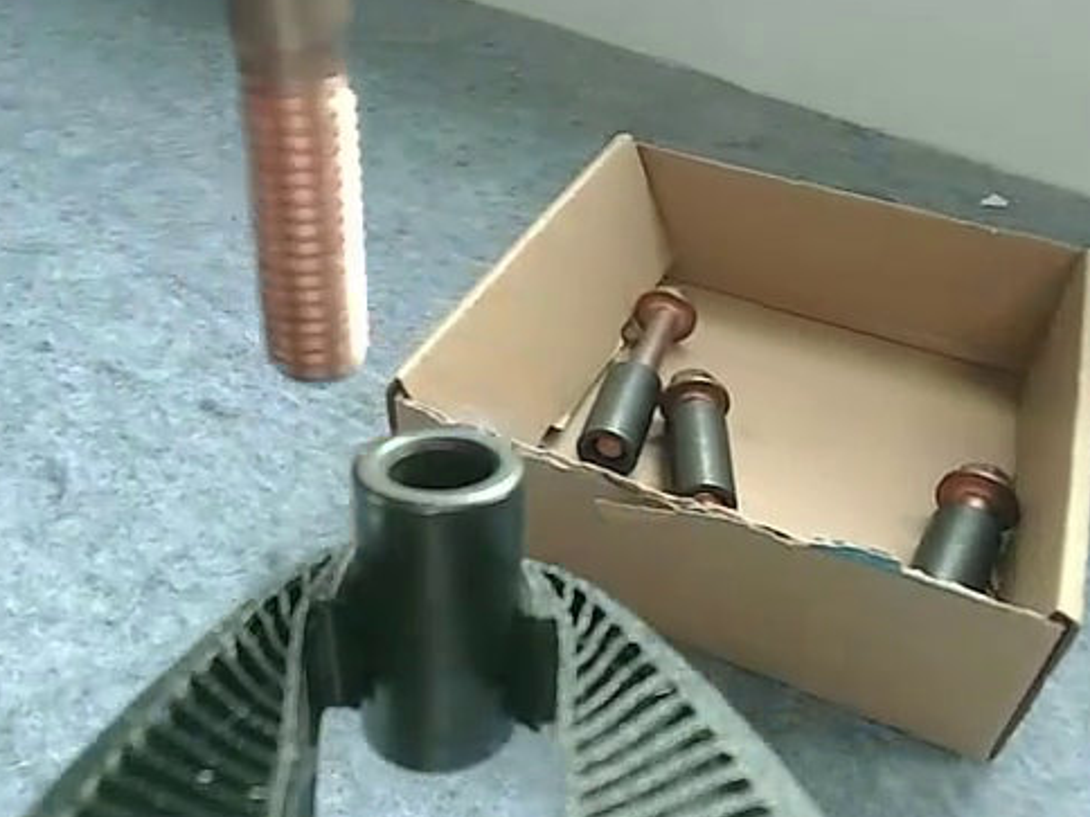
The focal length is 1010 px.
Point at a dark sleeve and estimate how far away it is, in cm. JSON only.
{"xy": [435, 597], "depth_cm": 10.1}
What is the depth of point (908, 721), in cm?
22.6
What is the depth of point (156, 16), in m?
0.576
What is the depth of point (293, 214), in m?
0.088
